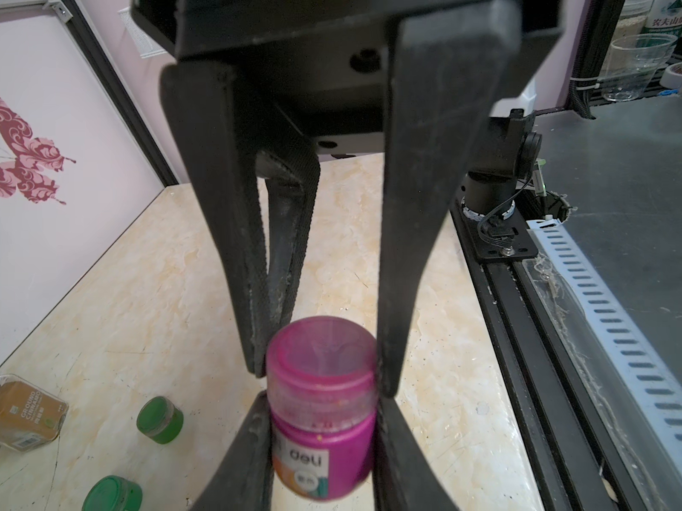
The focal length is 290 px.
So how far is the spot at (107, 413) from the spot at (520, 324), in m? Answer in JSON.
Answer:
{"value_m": 0.492}
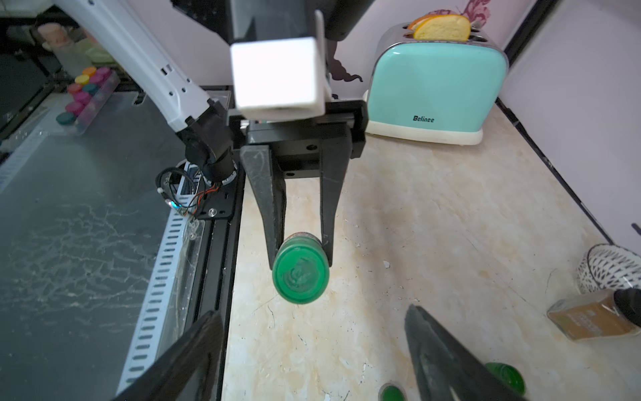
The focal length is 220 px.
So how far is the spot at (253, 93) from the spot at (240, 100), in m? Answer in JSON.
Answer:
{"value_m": 0.005}
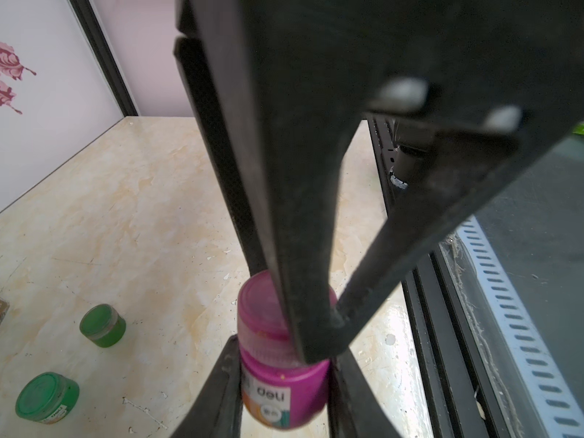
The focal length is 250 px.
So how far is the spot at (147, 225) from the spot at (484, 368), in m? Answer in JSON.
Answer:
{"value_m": 0.481}
